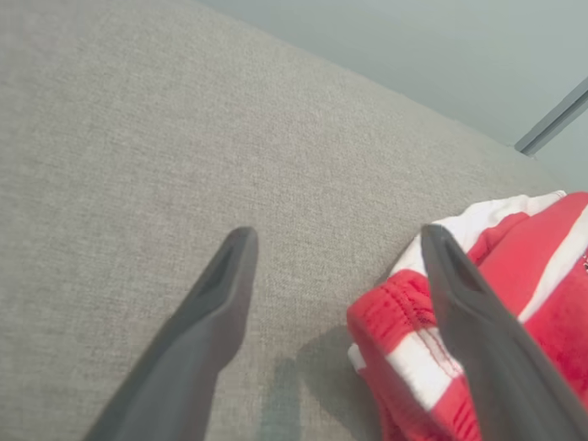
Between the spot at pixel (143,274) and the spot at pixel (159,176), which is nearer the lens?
the spot at pixel (143,274)
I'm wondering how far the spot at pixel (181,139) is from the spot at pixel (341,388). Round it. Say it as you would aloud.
thirteen centimetres
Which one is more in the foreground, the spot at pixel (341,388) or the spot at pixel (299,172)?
the spot at pixel (341,388)
